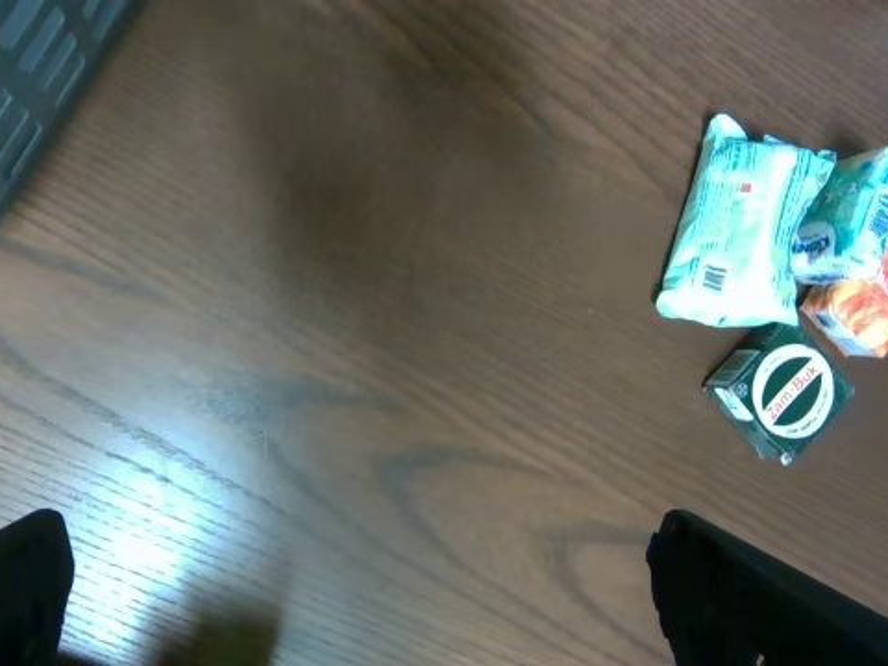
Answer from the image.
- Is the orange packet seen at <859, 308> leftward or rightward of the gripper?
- The orange packet seen at <859, 308>? right.
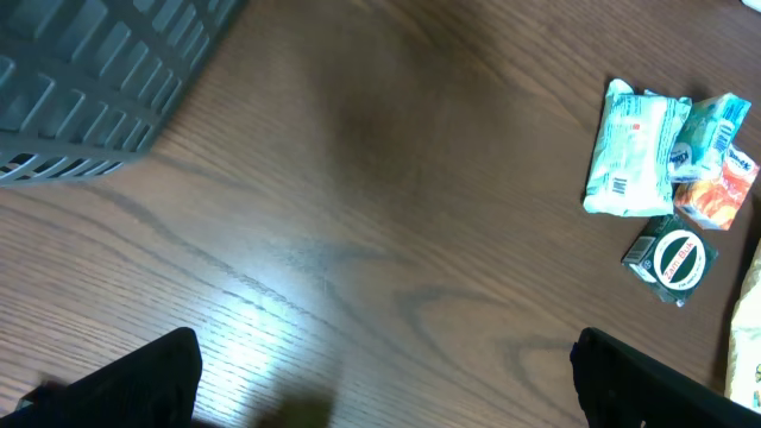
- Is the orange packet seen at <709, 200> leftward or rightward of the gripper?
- The orange packet seen at <709, 200>? right.
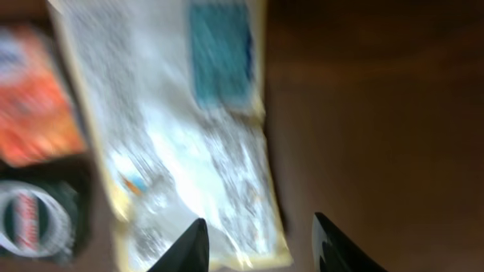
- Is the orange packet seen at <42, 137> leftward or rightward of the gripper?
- The orange packet seen at <42, 137>? left.
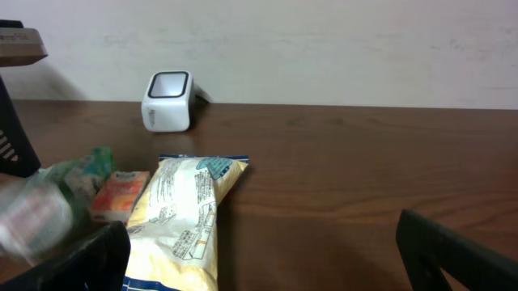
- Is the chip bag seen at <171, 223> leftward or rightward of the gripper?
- The chip bag seen at <171, 223>? left.
